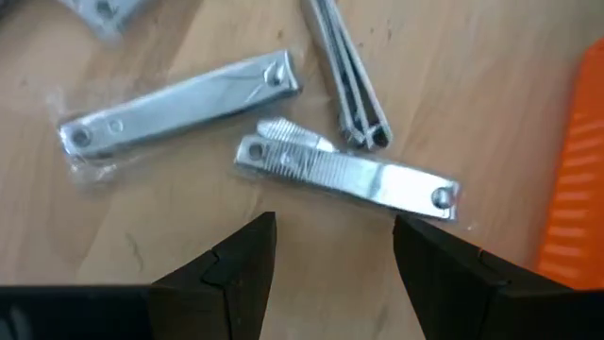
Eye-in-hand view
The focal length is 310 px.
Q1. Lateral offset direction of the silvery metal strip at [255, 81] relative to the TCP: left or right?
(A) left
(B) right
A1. A

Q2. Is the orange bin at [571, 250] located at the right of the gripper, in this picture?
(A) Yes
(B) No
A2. A

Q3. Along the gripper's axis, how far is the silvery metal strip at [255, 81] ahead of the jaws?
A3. 15 mm

